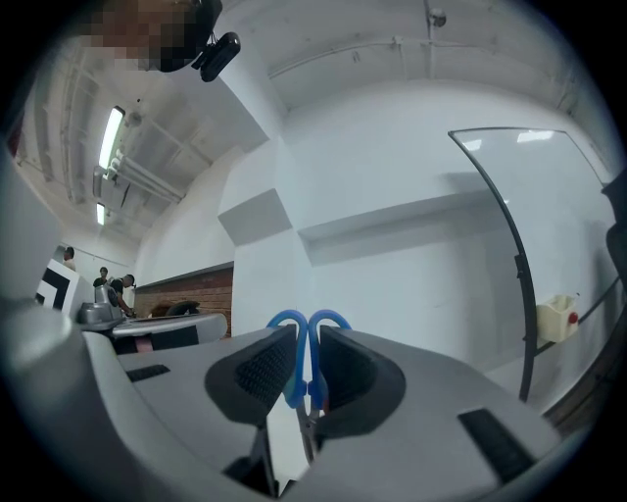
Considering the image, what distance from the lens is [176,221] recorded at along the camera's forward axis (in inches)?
68.45

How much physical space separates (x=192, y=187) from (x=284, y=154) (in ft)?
6.803

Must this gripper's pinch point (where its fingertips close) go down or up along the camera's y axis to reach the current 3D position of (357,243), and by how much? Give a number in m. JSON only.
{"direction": "up", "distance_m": 0.092}

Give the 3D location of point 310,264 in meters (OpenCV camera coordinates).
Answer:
(-0.002, 0.071, 0.789)

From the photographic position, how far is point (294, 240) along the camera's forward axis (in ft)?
2.238

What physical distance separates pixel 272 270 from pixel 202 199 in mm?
1567

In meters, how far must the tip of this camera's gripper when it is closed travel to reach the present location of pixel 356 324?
0.638

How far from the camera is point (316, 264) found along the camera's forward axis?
0.802m

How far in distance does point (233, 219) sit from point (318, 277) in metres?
0.562

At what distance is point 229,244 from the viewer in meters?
0.981

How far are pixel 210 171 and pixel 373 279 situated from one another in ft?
8.075

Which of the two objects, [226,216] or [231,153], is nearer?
[226,216]

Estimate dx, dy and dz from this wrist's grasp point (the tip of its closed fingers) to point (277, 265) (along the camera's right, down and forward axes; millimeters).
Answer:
(-144, 12, 564)

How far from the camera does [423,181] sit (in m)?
0.545

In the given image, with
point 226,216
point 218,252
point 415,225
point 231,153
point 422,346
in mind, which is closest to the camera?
point 422,346

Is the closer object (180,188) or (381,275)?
(381,275)

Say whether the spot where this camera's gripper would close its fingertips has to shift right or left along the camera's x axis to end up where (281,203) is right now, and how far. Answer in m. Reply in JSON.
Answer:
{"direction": "left", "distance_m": 0.124}

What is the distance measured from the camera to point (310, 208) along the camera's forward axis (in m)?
0.739

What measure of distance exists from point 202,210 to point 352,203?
1.584 m

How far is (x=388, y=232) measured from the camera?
701mm

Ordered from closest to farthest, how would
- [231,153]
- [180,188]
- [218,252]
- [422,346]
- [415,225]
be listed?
[422,346]
[415,225]
[218,252]
[231,153]
[180,188]

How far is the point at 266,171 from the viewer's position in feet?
2.278

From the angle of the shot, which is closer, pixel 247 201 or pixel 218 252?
pixel 247 201

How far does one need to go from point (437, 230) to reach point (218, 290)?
1.537 meters

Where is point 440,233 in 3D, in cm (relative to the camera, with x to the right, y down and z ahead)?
(64.1, -8.5, 59.1)

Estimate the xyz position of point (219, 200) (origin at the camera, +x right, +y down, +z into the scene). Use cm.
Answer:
(-87.9, -49.2, 127.0)

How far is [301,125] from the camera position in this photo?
1.111m
